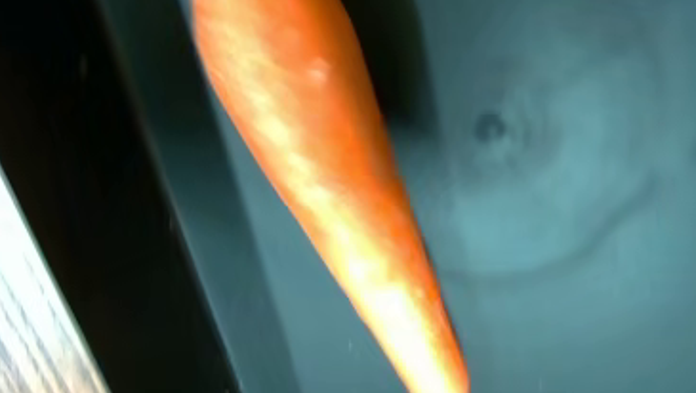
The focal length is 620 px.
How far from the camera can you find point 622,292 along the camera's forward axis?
16.0 cm

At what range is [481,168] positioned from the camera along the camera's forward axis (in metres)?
0.15

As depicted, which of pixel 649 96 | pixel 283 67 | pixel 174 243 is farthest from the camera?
pixel 174 243

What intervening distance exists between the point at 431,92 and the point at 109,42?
74mm

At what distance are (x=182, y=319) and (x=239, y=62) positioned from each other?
7.8 centimetres

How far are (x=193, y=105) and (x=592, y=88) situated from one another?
9.5 cm

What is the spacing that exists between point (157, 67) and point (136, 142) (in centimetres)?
1.9

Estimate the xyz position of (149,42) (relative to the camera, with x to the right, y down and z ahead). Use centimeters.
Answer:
(-4.5, -3.5, 14.7)

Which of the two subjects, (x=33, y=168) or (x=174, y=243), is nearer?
(x=33, y=168)

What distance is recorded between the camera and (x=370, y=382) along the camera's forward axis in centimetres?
18.3

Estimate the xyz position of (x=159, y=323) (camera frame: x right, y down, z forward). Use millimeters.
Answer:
(-47, 32, 160)

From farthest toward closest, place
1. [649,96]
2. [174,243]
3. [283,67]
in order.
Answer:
[174,243]
[649,96]
[283,67]

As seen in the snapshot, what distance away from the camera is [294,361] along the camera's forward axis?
0.596ft

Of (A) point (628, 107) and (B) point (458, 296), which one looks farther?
(B) point (458, 296)

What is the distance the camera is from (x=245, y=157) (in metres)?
0.16

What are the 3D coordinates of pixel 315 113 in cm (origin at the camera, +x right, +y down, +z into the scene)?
(-0.6, -1.6, 12.3)

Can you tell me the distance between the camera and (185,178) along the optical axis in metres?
0.16

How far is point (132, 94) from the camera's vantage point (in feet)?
0.50

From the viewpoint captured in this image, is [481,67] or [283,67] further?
[481,67]

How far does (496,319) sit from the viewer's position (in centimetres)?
17.0

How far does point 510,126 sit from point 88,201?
9.8 centimetres

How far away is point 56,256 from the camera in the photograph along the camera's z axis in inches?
5.24
